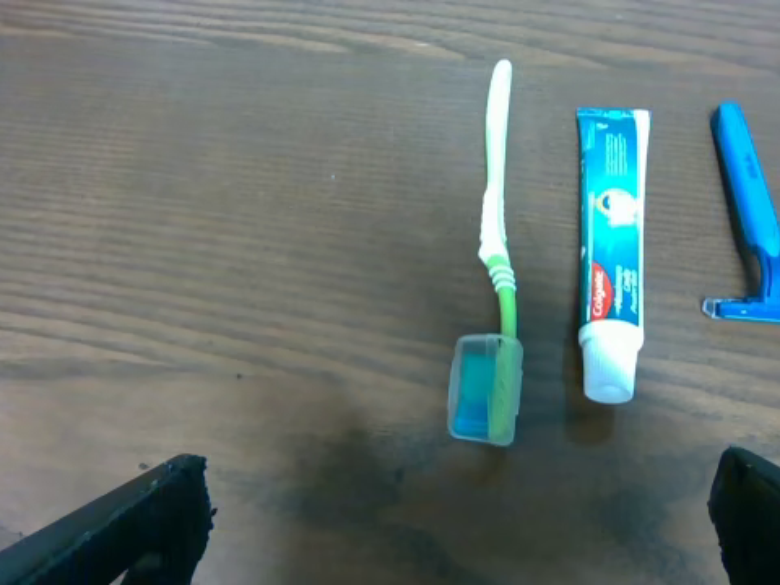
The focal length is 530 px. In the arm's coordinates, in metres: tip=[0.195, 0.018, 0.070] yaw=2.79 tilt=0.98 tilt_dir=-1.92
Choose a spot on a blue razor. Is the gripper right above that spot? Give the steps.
Blue razor: at (751, 205)
Where the gripper would land: (445, 529)
Error right in the image ≈ 0.121 m
Error up in the image ≈ 0.117 m
Image right, in the arm's axes = (cos(yaw), sin(yaw)) = (cos(2.79), sin(2.79)) = (-0.939, 0.344)
Image up, in the arm's axes = (-sin(yaw), cos(yaw)) = (-0.344, -0.939)
Move = error right × image right + error up × image up = 0.121 × (-0.939, 0.344) + 0.117 × (-0.344, -0.939) = (-0.154, -0.068) m
Target = tip + move = (0.195, 0.018) + (-0.154, -0.068) = (0.041, -0.050) m
Distance to move = √((-0.154)² + (-0.068)²) = 0.168 m
Lined up (within 0.02 m)? 0.168 ≥ 0.02, so no
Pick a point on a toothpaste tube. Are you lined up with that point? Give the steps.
Toothpaste tube: at (611, 244)
Where the gripper would land: (445, 529)
Error right in the image ≈ 0.061 m
Error up in the image ≈ 0.096 m
Image right, in the arm's axes = (cos(yaw), sin(yaw)) = (cos(2.79), sin(2.79)) = (-0.939, 0.344)
Image up, in the arm's axes = (-sin(yaw), cos(yaw)) = (-0.344, -0.939)
Move = error right × image right + error up × image up = 0.061 × (-0.939, 0.344) + 0.096 × (-0.344, -0.939) = (-0.090, -0.069) m
Target = tip + move = (0.195, 0.018) + (-0.090, -0.069) = (0.105, -0.051) m
Distance to move = √((-0.090)² + (-0.069)²) = 0.113 m
Lined up (within 0.02 m)? 0.113 ≥ 0.02, so no
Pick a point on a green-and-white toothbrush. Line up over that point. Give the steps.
Green-and-white toothbrush: at (496, 212)
Where the gripper would land: (445, 529)
Error right in the image ≈ 0.020 m
Error up in the image ≈ 0.122 m
Image right, in the arm's axes = (cos(yaw), sin(yaw)) = (cos(2.79), sin(2.79)) = (-0.939, 0.344)
Image up, in the arm's axes = (-sin(yaw), cos(yaw)) = (-0.344, -0.939)
Move = error right × image right + error up × image up = 0.020 × (-0.939, 0.344) + 0.122 × (-0.344, -0.939) = (-0.061, -0.108) m
Target = tip + move = (0.195, 0.018) + (-0.061, -0.108) = (0.134, -0.090) m
Distance to move = √((-0.061)² + (-0.108)²) = 0.124 m
Lined up to begin with (within 0.02 m)? 0.124 ≥ 0.02, so no
